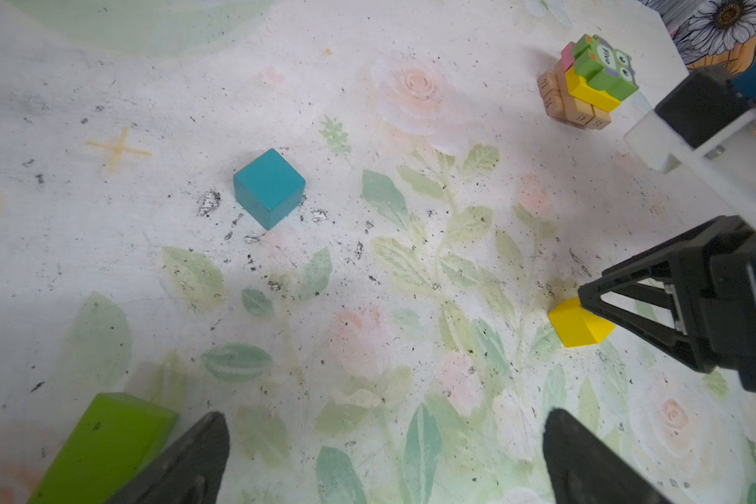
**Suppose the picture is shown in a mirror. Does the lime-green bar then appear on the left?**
no

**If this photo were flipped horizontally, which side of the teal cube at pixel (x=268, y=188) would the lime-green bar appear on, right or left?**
right

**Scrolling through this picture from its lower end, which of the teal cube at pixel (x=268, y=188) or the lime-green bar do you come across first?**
the lime-green bar

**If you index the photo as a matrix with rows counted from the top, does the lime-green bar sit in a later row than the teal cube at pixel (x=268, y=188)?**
yes

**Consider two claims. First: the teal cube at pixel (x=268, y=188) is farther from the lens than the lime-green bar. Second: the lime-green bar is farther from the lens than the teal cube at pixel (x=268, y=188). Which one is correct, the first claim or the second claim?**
the first claim

